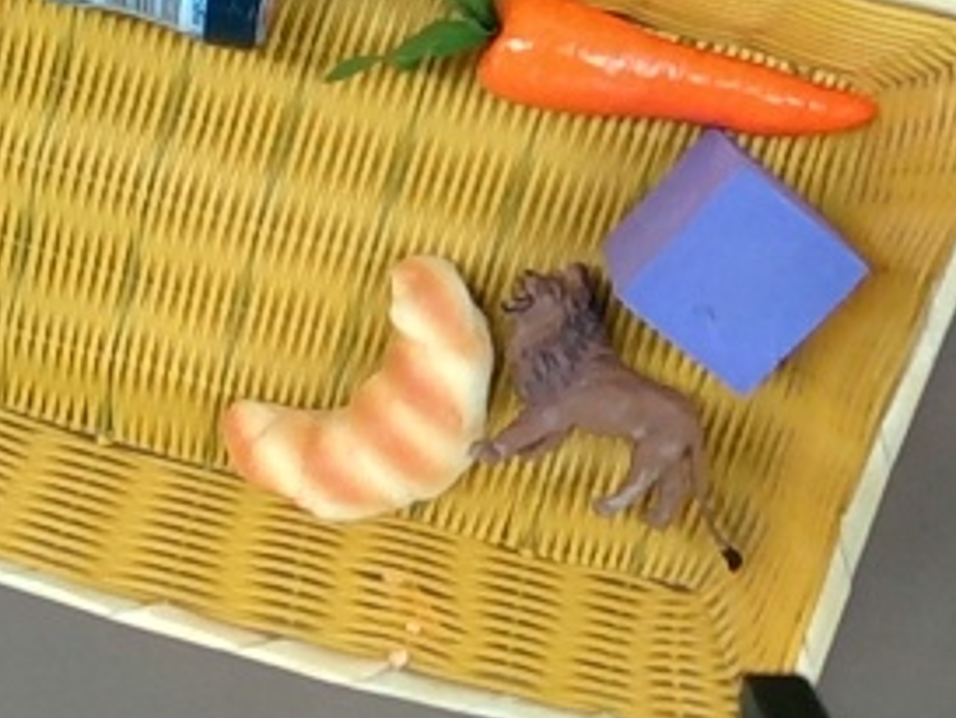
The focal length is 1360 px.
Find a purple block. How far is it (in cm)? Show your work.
Pixel: (726, 264)
Endpoints: (653, 194), (805, 338)
Size in the image = √((805 - 653)² + (338 - 194)²) = 209 px
True size ≈ 7.4 cm
Distance from the camera = focal length × true size / size in the image = 1360 × 7.4 / 209 = 48.2 cm
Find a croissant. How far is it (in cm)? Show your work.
Pixel: (369, 457)
Endpoints: (282, 494), (484, 322)
Size in the image = √((484 - 282)² + (494 - 322)²) = 265 px
True size ≈ 10.3 cm
Distance from the camera = focal length × true size / size in the image = 1360 × 10.3 / 265 = 52.9 cm
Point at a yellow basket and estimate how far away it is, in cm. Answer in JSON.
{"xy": [103, 229], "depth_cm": 53.3}
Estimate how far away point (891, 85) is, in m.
0.488
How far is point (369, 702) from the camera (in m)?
0.580
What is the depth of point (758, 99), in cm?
47.6
